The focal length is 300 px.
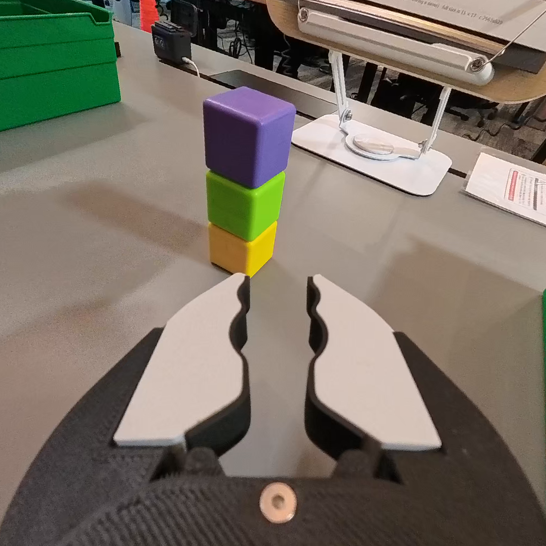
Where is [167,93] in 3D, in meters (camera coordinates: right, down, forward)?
(-0.176, -0.299, 0.536)

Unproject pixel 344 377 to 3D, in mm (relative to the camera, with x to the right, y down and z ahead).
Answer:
(19, 28, 77)

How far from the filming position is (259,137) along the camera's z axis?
176 millimetres

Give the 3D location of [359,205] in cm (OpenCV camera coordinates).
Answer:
(10.3, -7.7, 36.2)

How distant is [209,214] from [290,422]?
15.5cm

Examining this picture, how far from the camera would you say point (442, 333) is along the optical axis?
0.239m

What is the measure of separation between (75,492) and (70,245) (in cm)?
25.5

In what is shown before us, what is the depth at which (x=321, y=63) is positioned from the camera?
3403 mm

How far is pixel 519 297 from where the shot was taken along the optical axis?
28.0 cm

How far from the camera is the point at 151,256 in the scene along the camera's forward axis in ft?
0.861

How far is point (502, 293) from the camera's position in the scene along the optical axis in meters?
0.283

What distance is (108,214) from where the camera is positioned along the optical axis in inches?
11.60

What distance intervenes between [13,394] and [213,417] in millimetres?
176

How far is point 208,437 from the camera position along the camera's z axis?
0.065 metres

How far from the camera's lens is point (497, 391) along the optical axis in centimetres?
20.7

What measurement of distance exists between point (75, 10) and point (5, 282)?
0.428 m

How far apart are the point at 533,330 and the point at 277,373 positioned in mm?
230

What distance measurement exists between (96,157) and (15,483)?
33.3 cm
